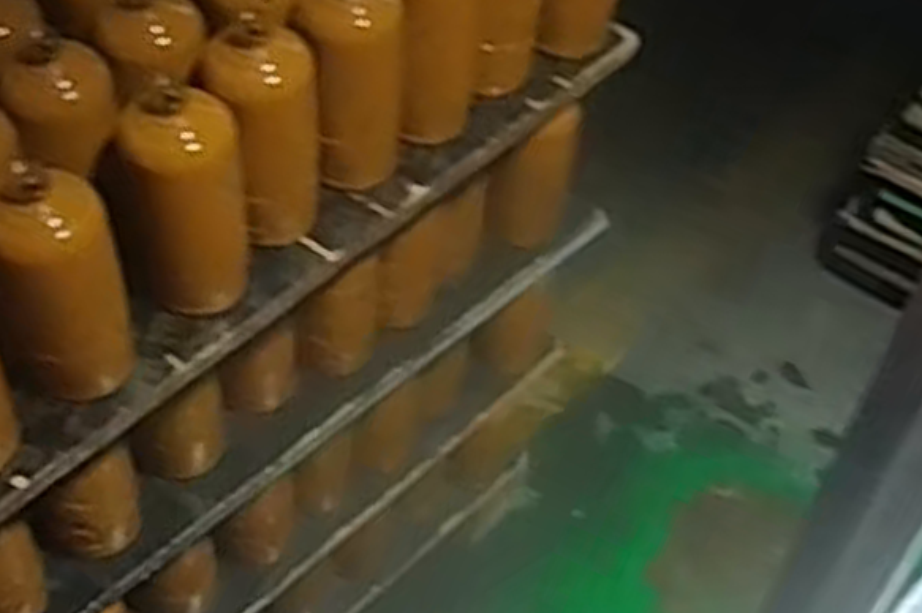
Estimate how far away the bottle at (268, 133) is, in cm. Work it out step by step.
Edges: (235, 22), (303, 237)
Physical size: about 17.1 cm
Size in the image = sqrt((303 - 235)^2 + (237 - 22)^2) = 225 px
Focal length: about 1260 px
Distance from the camera = focal length * physical size / size in the image = 1260 * 17.1 / 225 = 95.8 cm
